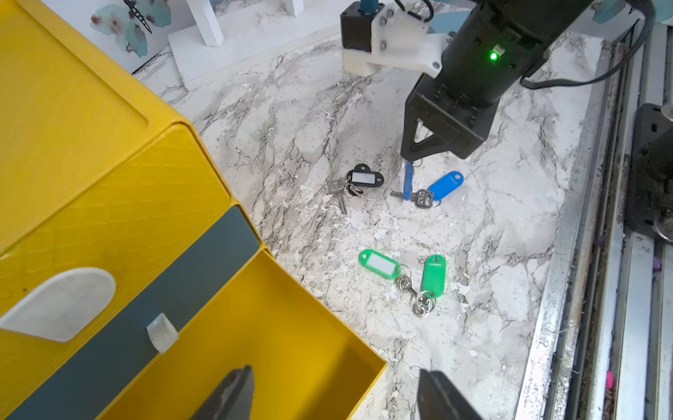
Q1. What depth does the camera see the surface at (187, 37) at (centimetres)? Number only.
A1. 53.9

Q2. am i right that the surface at (595, 289) is further from camera than the surface at (168, 145)
A2. Yes

Q3. What's the depth to the surface at (516, 5) (centimetres)? Number only.
A3. 16.4

Q4. Camera distance of the surface at (611, 405) (centimetres)? Number only.
A4. 26.0

